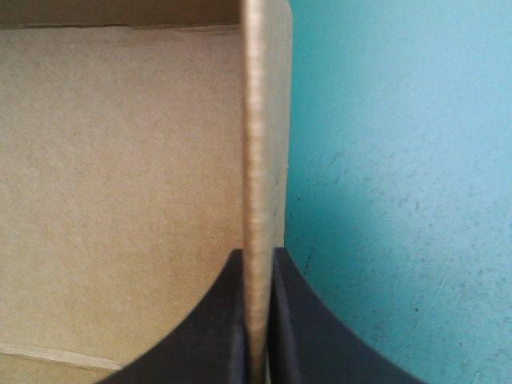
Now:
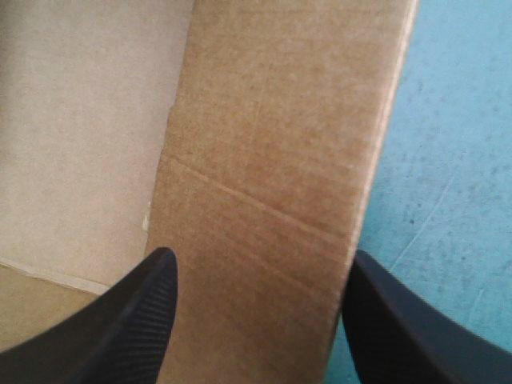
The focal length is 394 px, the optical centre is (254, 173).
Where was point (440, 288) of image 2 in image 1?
[442, 369]
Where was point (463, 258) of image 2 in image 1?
[460, 344]
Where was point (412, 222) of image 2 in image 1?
[417, 310]
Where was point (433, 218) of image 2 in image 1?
[433, 308]
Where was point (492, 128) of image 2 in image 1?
[475, 239]
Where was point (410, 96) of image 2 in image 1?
[410, 213]
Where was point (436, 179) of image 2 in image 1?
[434, 276]
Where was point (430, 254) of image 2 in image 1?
[433, 339]
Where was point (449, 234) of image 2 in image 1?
[447, 322]
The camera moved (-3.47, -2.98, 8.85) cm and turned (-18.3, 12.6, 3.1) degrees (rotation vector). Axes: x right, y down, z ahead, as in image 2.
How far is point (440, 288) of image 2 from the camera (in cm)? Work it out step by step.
In image 1: (442, 369)
Lens distortion: small
Corrected for the turn = (442, 369) rotated by (18.3, -12.6, -3.1) degrees = (338, 215)
Parallax in x = 338 − 440 = -102 px
Pixels from centre = 338 − 254 = 84 px
Depth = (focal length × move right − pixels from centre × move ahead) / parallax = (394 × (-3.47) − 84 × 8.85) / (-102) = (-1367.18 − 743.4) / (-102) = -2110.58 / (-102) = 20.7 cm
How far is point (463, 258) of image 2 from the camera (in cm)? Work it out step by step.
In image 1: (460, 344)
Lens distortion: small
Corrected for the turn = (460, 344) rotated by (18.3, -12.6, -3.1) degrees = (353, 193)
Parallax in x = 353 − 463 = -110 px
Pixels from centre = 353 − 254 = 99 px
Depth = (focal length × move right − pixels from centre × move ahead) / parallax = (394 × (-3.47) − 99 × 8.85) / (-110) = (-1367.18 − 876.15) / (-110) = -2243.33 / (-110) = 20.4 cm
